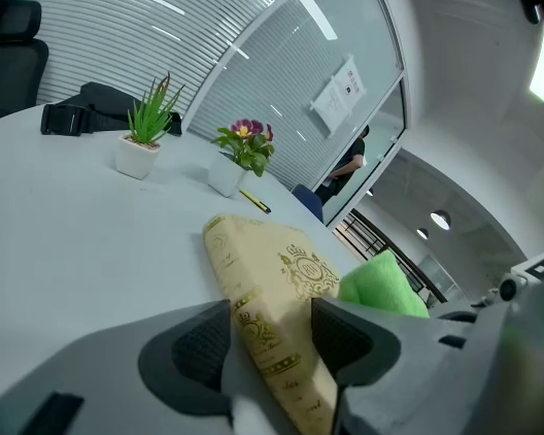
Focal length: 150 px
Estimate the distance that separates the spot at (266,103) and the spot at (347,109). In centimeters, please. 65.8 centimeters
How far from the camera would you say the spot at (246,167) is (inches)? 10.5 inches
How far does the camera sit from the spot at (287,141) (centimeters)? 94.2 centimeters
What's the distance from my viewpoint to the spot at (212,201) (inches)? 9.8 inches
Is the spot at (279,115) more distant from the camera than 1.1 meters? no
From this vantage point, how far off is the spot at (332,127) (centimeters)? 100.6 centimeters
